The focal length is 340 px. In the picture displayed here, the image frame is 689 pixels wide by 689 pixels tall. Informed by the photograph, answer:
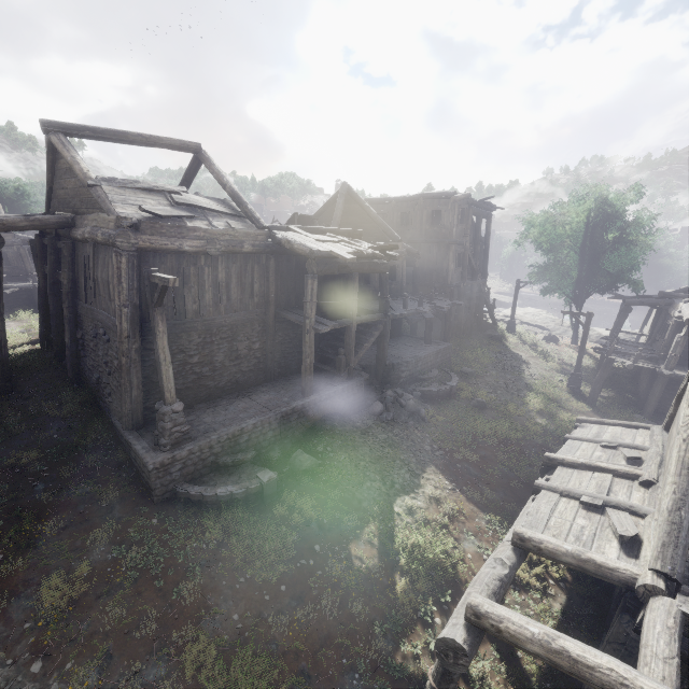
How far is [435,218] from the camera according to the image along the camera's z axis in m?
24.8

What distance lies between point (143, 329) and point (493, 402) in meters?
15.7

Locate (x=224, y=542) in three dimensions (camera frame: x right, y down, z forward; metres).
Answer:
(-2.92, 4.80, 8.38)

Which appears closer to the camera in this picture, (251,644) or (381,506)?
(251,644)

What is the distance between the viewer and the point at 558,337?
34.2m

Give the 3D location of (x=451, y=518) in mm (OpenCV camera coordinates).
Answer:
(3238, 5256, 10414)

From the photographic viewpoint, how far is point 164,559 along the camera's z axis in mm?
7793

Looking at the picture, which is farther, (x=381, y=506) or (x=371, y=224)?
(x=371, y=224)

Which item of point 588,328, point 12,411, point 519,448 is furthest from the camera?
point 588,328

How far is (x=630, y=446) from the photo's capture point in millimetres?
10953

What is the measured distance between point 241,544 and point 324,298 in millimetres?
10247

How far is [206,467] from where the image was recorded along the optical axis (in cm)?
984

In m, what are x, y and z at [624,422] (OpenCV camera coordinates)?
(10.39, 2.89, 12.77)

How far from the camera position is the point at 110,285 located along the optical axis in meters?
9.88

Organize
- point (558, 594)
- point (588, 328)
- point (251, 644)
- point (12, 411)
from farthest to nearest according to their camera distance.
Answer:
point (588, 328) > point (12, 411) > point (558, 594) > point (251, 644)

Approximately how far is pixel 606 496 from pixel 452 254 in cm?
1724

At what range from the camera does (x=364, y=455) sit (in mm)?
12195

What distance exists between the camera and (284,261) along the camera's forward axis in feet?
44.3

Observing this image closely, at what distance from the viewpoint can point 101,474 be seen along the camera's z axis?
9.55 metres

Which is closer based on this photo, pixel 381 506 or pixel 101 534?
pixel 101 534

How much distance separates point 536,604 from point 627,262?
102ft

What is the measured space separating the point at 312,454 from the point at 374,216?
1419cm

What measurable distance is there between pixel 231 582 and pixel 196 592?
2.38 feet
